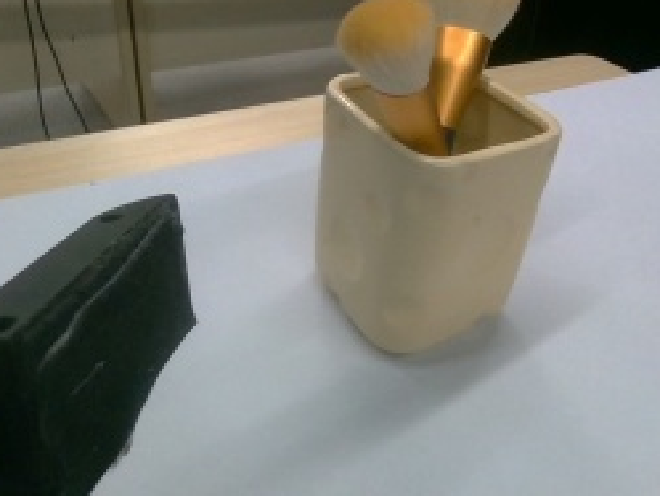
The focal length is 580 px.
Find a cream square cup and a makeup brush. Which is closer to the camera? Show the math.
Cream square cup: at (422, 218), depth: about 21.5 cm
Makeup brush: at (388, 27), depth: about 17.0 cm
Depths: 17.0 < 21.5
Closer to the camera: makeup brush
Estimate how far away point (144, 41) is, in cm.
138.7
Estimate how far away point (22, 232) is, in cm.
29.8
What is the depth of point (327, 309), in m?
0.283
